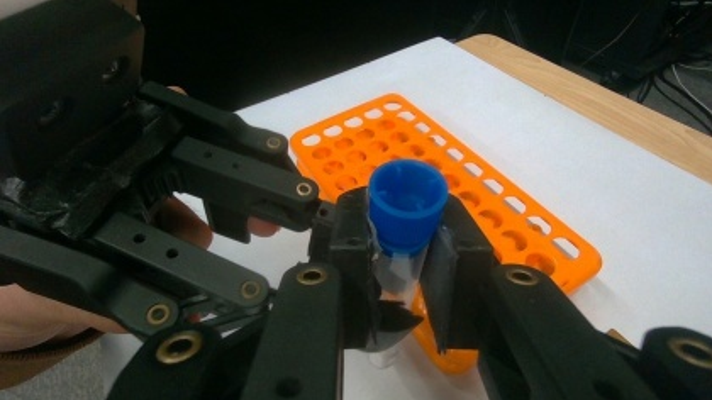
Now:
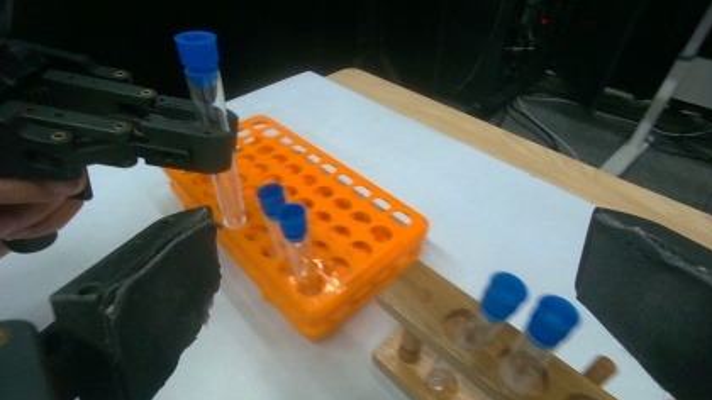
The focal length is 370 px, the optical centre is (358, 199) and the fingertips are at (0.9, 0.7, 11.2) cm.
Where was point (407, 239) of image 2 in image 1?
[574, 278]
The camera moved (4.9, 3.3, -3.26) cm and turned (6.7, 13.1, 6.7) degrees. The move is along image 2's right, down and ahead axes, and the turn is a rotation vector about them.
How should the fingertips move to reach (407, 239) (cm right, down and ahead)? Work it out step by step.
Match in image 1: (574, 278)
Lens distortion: small
Without the rotation = (574, 278) rotated by (-6.7, -13.1, -6.7) degrees = (486, 295)
Disparity in x = 486 - 407 = 79 px
Pixels from centre = 486 - 358 = 128 px
Depth = (focal length × move right - pixels from centre × move ahead) / disparity = (370 × 4.9 - 128 × (-3.26)) / 79 = (1813 - (-417.28)) / 79 = 2230.28 / 79 = 28.2 cm
Right of the camera = (x - centre x) × depth / focal length = (407 - 358) × 28.2 / 370 = 3.7 cm
Down from the camera = (y - centre y) × depth / focal length = (239 - 199) × 28.2 / 370 = 3.0 cm
Offset = (right, down, depth) - fingertips = (3.7, 3.0, 28.2) - (0.9, 0.7, 11.2) = (2.8, 2.3, 17.0) cm
Between the fingers? no
